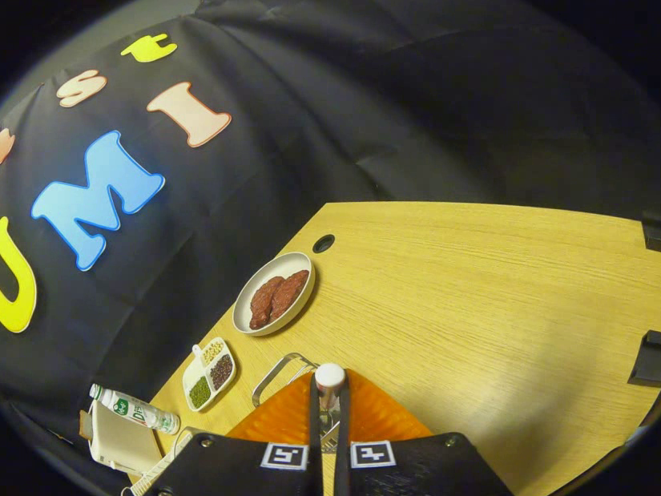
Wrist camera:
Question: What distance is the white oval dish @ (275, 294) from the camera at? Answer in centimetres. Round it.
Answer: 44 centimetres

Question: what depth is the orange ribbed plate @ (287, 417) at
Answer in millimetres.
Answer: 86 millimetres

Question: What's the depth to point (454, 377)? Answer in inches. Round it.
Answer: 7 inches

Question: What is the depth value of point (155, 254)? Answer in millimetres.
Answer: 597 millimetres

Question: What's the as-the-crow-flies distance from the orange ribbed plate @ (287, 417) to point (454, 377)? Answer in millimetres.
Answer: 172 millimetres

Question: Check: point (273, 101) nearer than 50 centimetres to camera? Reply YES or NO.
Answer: NO

